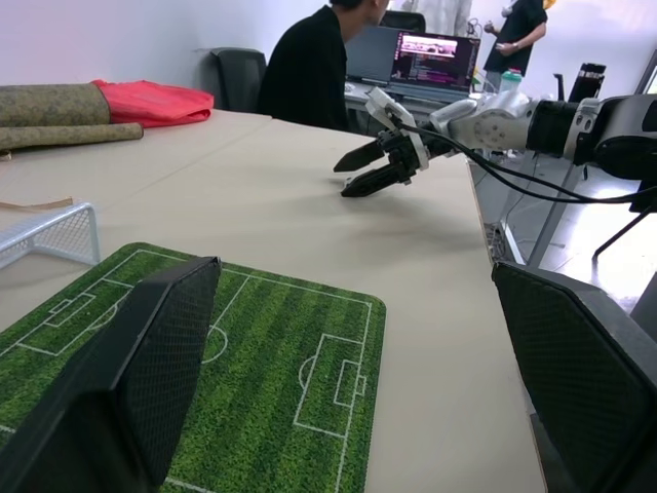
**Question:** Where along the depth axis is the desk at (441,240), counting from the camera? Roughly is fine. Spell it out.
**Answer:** Seventeen inches

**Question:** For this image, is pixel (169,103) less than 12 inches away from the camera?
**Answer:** No

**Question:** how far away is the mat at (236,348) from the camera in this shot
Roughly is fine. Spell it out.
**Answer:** Ten inches

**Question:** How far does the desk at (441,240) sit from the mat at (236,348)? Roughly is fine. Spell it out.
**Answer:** Ten inches

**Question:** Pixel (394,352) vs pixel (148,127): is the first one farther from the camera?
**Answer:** No

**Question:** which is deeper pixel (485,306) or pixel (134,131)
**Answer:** Pixel (134,131)

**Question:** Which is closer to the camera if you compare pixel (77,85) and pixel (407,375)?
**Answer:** Pixel (407,375)

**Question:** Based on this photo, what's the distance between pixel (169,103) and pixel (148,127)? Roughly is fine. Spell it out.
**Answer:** Three inches

